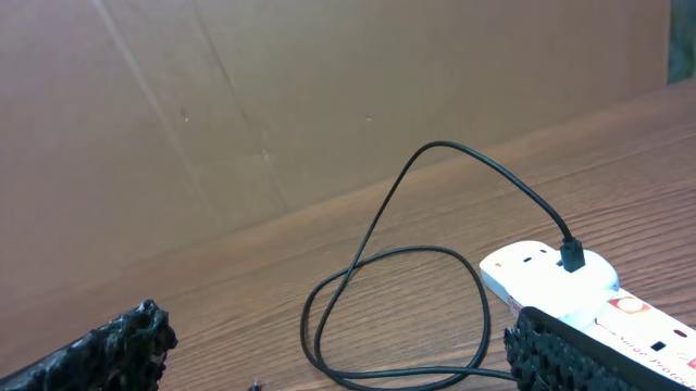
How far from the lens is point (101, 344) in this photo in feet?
0.23

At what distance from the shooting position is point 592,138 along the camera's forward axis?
51.0 cm

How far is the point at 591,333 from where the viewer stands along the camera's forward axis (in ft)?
0.76

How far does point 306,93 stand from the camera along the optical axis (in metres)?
0.58

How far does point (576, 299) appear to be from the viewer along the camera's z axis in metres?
0.23

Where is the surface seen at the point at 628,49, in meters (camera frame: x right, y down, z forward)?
(0.445, -0.227, 0.549)

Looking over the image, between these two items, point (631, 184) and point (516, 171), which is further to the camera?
point (516, 171)

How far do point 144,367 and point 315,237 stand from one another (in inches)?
18.09

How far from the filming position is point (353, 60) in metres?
0.56

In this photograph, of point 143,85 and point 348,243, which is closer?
point 348,243

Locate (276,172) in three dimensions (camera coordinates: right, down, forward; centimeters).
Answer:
(-12.3, -3.9, 63.6)

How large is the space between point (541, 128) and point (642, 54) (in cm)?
17.9

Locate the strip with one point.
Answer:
[512, 263]

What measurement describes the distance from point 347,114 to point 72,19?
1.494 feet

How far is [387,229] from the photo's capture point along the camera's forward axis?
49.0 centimetres

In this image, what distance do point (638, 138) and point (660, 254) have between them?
24.2 centimetres

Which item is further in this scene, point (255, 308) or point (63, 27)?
point (63, 27)

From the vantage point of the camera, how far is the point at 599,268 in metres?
0.24
